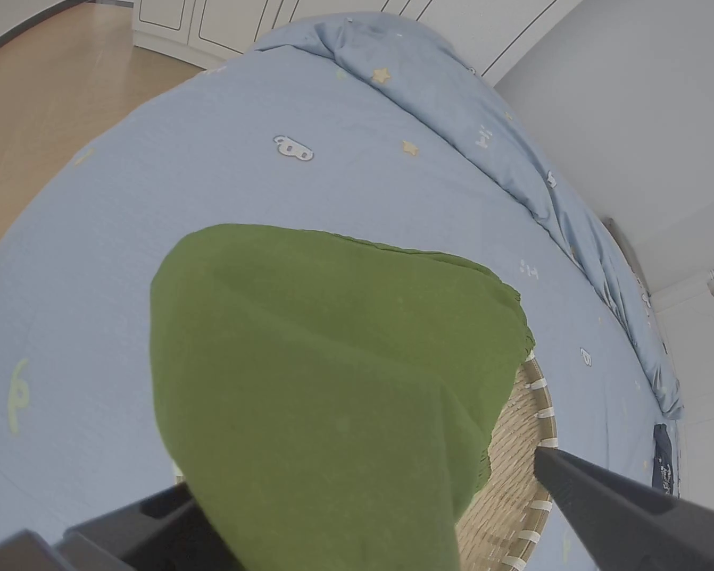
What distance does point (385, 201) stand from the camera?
34.1 cm

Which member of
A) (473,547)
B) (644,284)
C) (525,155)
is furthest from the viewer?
(644,284)

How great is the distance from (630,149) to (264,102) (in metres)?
1.81

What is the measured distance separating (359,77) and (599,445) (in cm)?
83.3

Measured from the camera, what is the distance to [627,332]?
1.961ft

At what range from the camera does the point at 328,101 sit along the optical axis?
0.40m

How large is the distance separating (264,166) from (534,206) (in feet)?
1.85

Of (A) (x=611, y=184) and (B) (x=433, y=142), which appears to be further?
(A) (x=611, y=184)

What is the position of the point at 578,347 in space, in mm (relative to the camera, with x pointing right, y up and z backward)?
(418, -111, -413)

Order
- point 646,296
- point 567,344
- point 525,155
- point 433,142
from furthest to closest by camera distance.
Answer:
point 646,296 → point 525,155 → point 433,142 → point 567,344

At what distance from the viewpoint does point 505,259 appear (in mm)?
410

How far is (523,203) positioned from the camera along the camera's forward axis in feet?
1.81

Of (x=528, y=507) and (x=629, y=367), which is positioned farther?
(x=629, y=367)

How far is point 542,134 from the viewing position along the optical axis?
1203 mm

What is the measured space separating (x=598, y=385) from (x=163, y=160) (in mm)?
766

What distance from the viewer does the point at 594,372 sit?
16.14 inches

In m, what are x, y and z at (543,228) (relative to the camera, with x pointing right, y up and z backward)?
(0.438, 0.147, -0.564)

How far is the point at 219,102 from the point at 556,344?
60.8cm

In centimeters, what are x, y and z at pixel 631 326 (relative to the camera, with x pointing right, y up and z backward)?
(82.3, -10.3, -57.9)

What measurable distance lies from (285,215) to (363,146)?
0.598ft

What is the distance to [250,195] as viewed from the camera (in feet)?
0.87

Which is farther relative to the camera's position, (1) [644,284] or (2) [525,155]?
(1) [644,284]

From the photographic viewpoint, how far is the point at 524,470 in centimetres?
17.6
